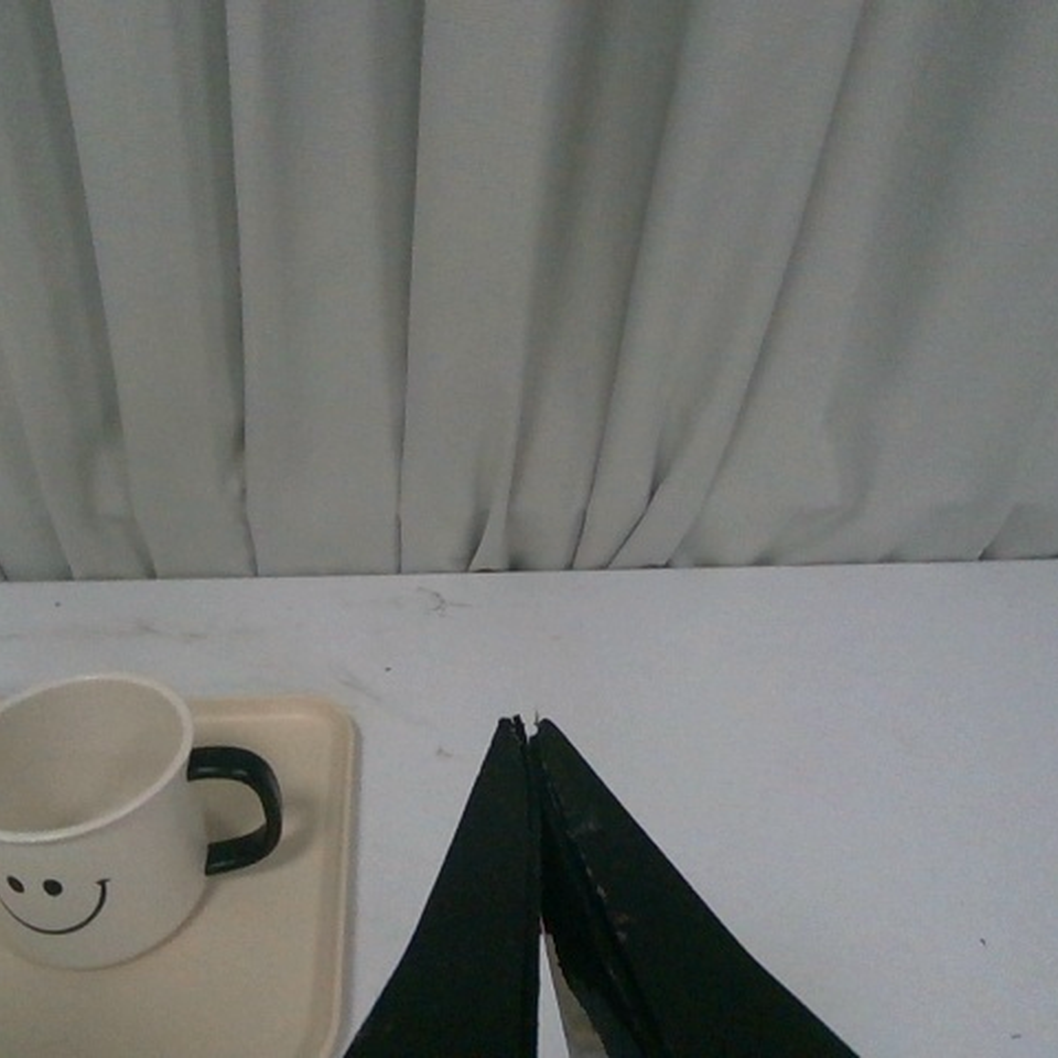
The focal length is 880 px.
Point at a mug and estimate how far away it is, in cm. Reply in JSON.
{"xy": [73, 799], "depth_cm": 41.8}
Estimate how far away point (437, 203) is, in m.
0.452
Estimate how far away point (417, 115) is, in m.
0.445
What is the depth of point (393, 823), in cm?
42.8
